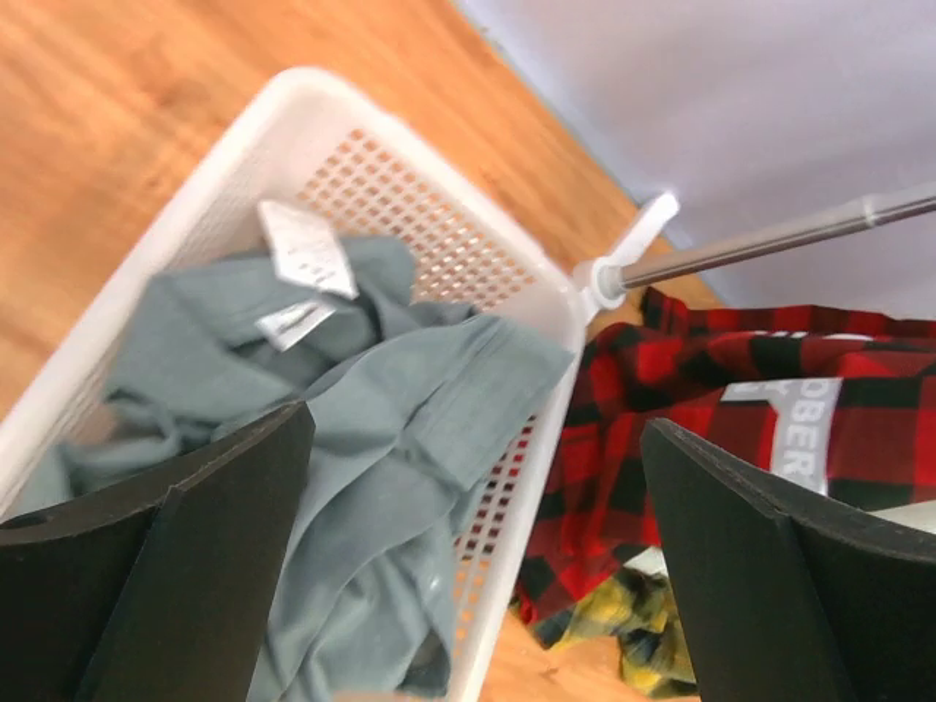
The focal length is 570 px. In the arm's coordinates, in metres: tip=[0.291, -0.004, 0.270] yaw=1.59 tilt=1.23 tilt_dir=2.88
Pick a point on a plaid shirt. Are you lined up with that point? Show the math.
Plaid shirt: at (850, 430)
Where the gripper would land if it went straight down: (219, 467)
Offset right in the image ≈ 0.236 m
Offset up in the image ≈ 0.021 m
Image right, in the arm's axes = (cos(yaw), sin(yaw)) = (cos(1.59), sin(1.59)) = (-0.019, 1.000)
Image up, in the arm's axes = (-sin(yaw), cos(yaw)) = (-1.000, -0.019)
Move = offset right × image right + offset up × image up = 0.236 × (-0.019, 1.000) + 0.021 × (-1.000, -0.019) = (-0.025, 0.236) m
New position = tip + move = (0.291, -0.004) + (-0.025, 0.236) = (0.266, 0.232) m
Length of the move = √((-0.025)² + 0.236²) = 0.237 m
Lined up (within 0.02 m)? 0.237 ≥ 0.02, so no
